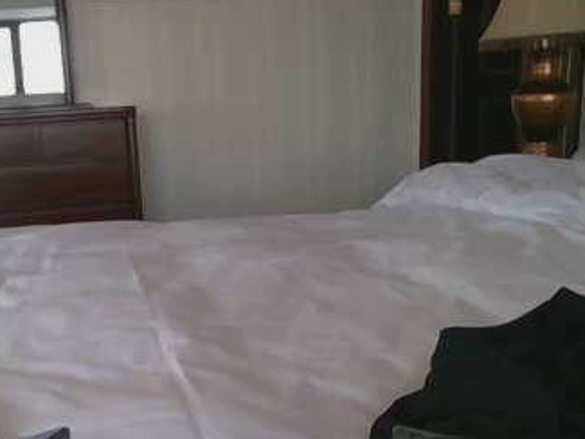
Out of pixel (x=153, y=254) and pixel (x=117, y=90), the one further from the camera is pixel (x=117, y=90).
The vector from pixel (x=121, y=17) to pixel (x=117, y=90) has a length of 0.34 metres.
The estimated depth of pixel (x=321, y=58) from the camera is 3.69 metres.
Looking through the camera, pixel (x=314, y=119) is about 3.72 metres away.
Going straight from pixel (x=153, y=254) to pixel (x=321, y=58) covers 2.68 metres.
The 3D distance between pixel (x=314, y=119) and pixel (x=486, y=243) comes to 2.60 metres.
